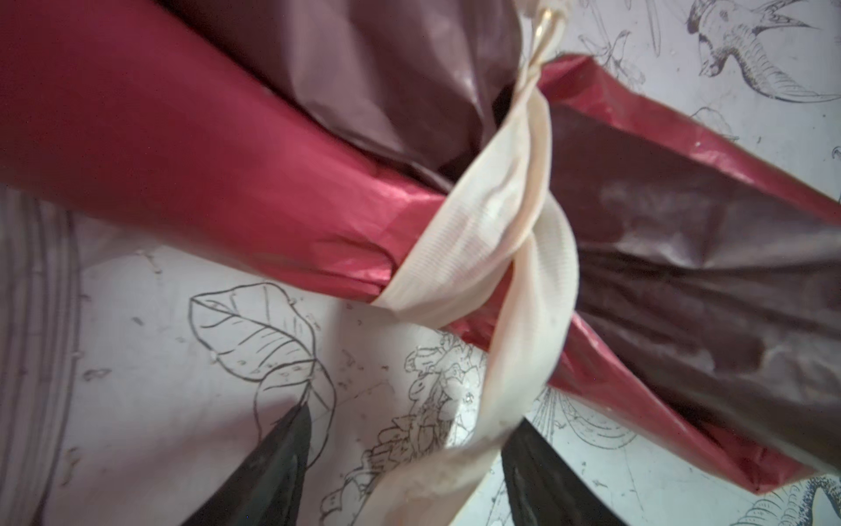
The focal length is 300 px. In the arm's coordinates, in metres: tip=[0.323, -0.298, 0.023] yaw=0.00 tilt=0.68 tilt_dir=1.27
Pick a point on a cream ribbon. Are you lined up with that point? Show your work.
Cream ribbon: pixel (496, 228)
Spot straight below the gripper: (393, 414)
Error right in the image ≈ 0.013 m
Error up in the image ≈ 0.051 m
Image right, in the arm's axes = (cos(yaw), sin(yaw)) = (cos(0.00), sin(0.00)) = (1.000, 0.000)
Image up, in the arm's axes = (-sin(yaw), cos(yaw)) = (0.000, 1.000)
Move = error right × image right + error up × image up = 0.013 × (1.000, 0.000) + 0.051 × (0.000, 1.000) = (0.013, 0.051) m
New position = tip + move = (0.323, -0.298) + (0.013, 0.051) = (0.336, -0.247) m
Distance to move = √(0.013² + 0.051²) = 0.053 m
Lined up (within 0.02 m)? 0.053 ≥ 0.02, so no
